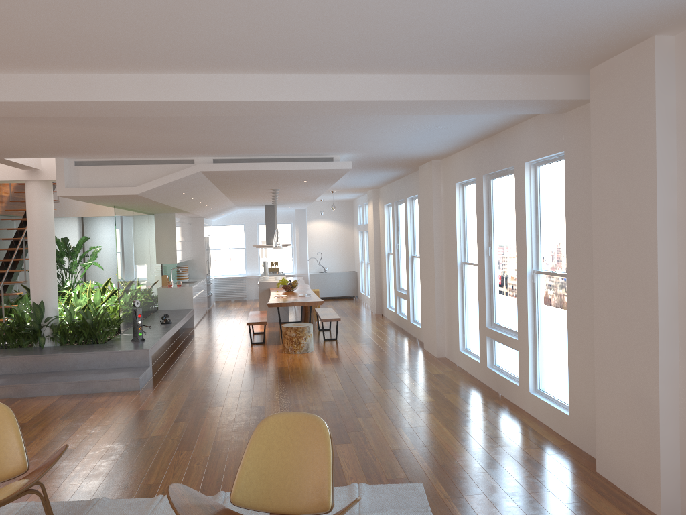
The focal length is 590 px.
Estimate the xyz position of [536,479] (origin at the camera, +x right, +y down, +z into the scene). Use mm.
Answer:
(1330, 1523, 4073)

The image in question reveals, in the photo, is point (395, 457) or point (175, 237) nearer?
point (395, 457)

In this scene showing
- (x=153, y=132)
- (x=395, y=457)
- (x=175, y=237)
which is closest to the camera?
(x=395, y=457)

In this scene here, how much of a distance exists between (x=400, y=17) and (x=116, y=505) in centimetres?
344

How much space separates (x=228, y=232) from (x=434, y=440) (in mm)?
12881

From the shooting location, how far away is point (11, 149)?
6089mm

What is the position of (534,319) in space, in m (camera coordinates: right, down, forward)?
(1.77, 0.57, 5.50)

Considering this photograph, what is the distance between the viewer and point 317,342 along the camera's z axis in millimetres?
9620

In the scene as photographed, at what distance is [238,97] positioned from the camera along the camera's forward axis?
394 centimetres

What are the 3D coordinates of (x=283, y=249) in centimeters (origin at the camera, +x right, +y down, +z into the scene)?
(-173, -22, 1711)

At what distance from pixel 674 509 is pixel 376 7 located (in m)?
3.29

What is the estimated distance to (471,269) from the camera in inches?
285

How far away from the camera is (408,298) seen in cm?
1032

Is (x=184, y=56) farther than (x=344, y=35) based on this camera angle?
Yes

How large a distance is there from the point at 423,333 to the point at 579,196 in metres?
5.18

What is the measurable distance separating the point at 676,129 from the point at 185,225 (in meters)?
11.1

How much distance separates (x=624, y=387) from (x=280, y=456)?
2.24 m

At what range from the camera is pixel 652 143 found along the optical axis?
3446 mm

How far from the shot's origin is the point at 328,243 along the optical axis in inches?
654

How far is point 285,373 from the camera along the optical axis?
24.6ft

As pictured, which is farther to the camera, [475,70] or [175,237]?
[175,237]

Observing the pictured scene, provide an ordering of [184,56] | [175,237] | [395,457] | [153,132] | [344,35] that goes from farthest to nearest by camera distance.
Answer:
[175,237] > [153,132] > [395,457] > [184,56] > [344,35]

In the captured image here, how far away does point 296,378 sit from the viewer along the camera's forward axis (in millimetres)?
7232
